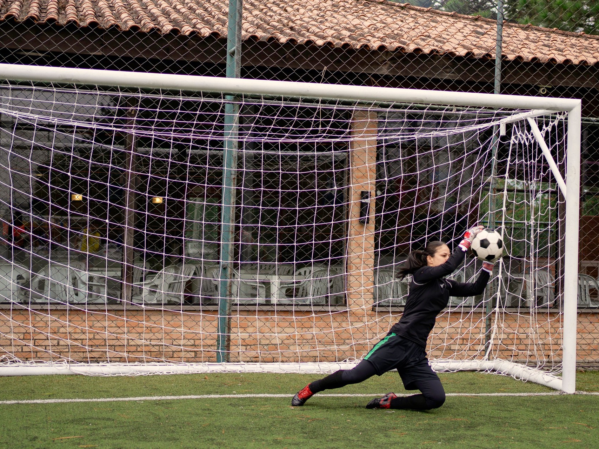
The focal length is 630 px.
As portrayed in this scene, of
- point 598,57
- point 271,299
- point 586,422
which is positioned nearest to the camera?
point 586,422

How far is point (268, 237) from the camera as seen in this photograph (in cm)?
688

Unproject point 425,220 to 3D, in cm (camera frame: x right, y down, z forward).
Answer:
(145, -5, 722)

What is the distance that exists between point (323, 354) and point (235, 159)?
7.38 ft

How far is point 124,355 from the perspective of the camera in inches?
243

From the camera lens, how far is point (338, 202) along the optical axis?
23.0 feet

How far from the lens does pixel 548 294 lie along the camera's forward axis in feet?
22.2

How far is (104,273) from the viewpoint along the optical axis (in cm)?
658

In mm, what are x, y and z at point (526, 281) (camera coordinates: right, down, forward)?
(2656, 668, 7320)

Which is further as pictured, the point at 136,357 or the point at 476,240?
the point at 136,357

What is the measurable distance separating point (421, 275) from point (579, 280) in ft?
13.8

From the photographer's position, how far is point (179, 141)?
21.9ft

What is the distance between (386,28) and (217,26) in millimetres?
2579

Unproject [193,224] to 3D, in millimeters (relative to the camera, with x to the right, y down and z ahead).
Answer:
(-1131, 2, 6754)

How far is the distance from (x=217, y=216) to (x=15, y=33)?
8.69 ft

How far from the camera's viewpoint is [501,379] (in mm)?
5740

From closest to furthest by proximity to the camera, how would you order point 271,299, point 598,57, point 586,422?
1. point 586,422
2. point 271,299
3. point 598,57

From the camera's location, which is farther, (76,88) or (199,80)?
(76,88)

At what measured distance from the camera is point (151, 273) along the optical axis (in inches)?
260

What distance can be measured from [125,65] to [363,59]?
2.54m

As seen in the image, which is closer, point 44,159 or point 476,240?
point 476,240

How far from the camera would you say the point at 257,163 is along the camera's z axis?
6.84 metres

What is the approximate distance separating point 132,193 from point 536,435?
459cm
